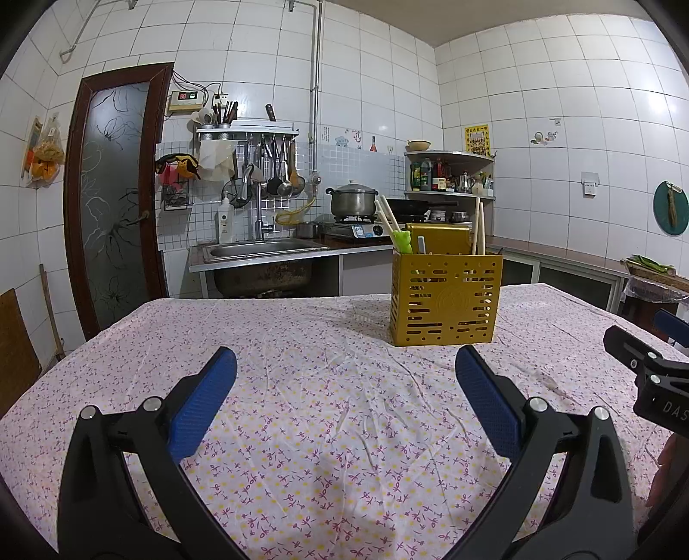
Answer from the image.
Prompt: Give an estimate of the distance between the holder at <445, 299> and the spot at pixel <423, 424>. (in cm) No need to be exact.
Response: 18 centimeters

Prompt: Which one is more distant from the lens: the spot at pixel <495, 218> or the holder at <445, 299>?
Response: the spot at pixel <495, 218>

Prompt: Quick one: depth of the spot at pixel <376, 285>, in cm? No need to be exact.
Response: 135 centimeters

Prompt: What's the camera's distance to the spot at pixel <128, 346>, in cm? No need to be exact.
Response: 29 centimeters

Prompt: Work out how far the spot at pixel <370, 122> is from the camera's viewpoint. (in cm) No need to be exact.
Response: 170 centimeters

Prompt: I'd like to know the distance between the spot at pixel <495, 218> and the spot at pixel <370, 122>. (in cm) No need to be exact.
Response: 123 centimeters

Prompt: Which of these is closer to the viewer: the spot at pixel <277, 383> or the spot at pixel <349, 129>?
Response: the spot at pixel <277, 383>

